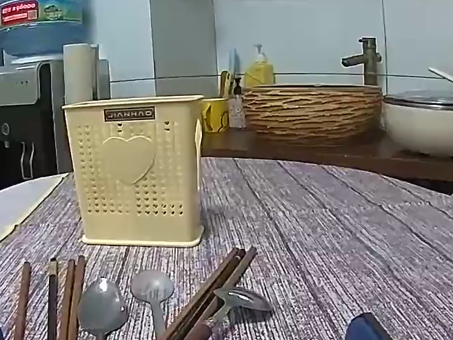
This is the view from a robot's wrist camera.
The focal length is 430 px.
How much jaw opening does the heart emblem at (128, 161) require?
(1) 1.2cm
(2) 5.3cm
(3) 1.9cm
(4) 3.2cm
2
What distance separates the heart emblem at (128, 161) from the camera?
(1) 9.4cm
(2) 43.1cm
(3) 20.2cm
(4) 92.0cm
2
